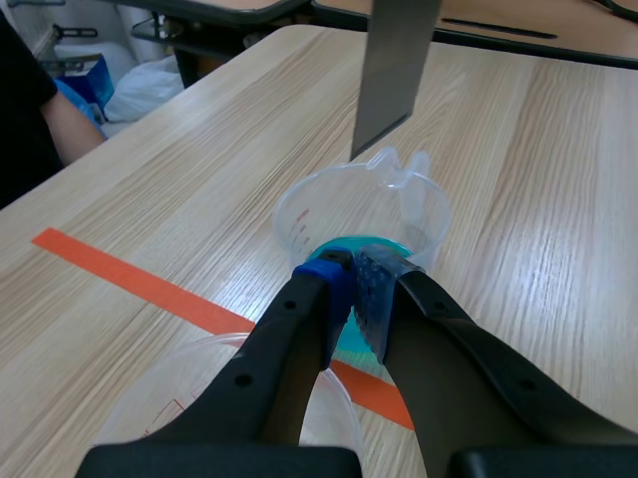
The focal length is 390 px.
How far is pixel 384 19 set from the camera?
0.448 feet

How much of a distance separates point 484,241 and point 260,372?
280mm

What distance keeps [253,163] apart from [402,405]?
0.269m

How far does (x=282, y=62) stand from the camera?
0.556m

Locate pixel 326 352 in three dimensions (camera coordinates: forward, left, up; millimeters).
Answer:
(105, -1, -28)

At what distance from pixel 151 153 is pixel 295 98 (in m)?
0.184

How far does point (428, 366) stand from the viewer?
0.273 feet

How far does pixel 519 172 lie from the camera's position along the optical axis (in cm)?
36.5

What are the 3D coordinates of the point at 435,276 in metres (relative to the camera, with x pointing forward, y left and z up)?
(0.286, -0.082, -0.021)

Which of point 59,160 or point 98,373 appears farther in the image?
point 59,160

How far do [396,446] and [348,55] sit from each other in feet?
1.711

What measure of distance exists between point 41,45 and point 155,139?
1.894 metres

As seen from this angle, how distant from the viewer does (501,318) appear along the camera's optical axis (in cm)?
26.1

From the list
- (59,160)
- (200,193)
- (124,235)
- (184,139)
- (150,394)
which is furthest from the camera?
(59,160)

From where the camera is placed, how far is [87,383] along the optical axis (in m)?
0.245

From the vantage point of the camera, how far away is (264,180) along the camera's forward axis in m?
0.375

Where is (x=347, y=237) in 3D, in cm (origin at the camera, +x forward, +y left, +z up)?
(26.5, -1.7, 0.7)

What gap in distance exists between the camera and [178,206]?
1.166 ft

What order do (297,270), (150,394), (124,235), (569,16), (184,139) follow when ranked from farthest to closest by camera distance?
(569,16)
(184,139)
(124,235)
(150,394)
(297,270)

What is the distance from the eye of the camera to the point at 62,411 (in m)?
0.233

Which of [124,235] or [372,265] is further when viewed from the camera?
[124,235]

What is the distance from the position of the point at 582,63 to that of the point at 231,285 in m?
0.547
